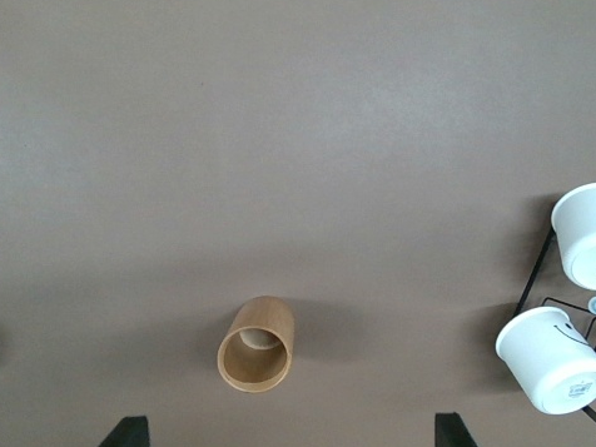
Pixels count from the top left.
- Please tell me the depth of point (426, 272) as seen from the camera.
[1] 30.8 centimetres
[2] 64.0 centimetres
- 2
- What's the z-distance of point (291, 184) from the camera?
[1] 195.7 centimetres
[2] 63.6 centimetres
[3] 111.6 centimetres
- 2
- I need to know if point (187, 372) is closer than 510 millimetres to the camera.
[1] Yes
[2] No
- 2
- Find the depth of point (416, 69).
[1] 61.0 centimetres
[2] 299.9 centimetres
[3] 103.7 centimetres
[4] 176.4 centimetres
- 1
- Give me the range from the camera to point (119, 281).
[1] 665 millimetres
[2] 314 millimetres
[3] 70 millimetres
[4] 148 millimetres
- 1
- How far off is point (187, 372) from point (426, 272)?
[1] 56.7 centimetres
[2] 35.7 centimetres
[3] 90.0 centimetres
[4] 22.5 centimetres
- 2
